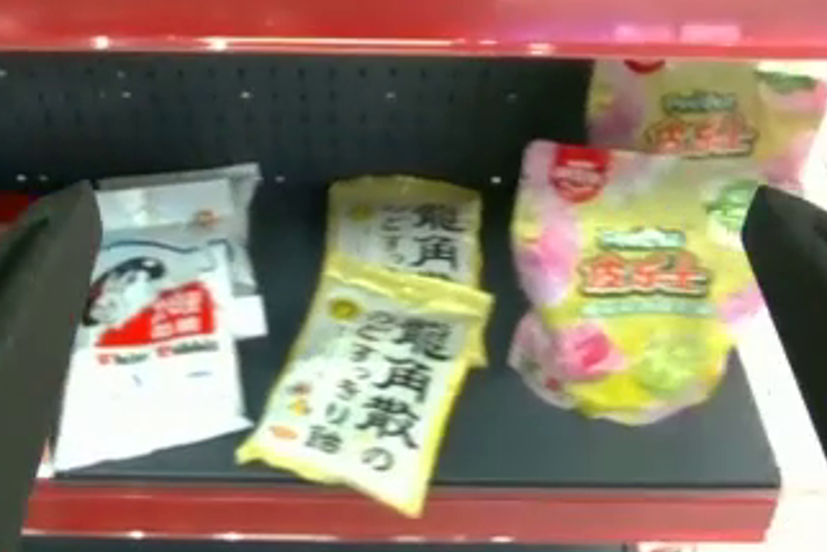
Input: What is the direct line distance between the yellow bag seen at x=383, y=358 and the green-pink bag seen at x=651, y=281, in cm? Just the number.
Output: 19.7
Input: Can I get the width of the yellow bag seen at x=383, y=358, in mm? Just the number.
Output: 123
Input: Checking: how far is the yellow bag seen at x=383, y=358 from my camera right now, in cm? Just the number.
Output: 62.9
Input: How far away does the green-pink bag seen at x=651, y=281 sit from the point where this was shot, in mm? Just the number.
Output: 547
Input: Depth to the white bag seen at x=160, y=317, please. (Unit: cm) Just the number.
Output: 63.3
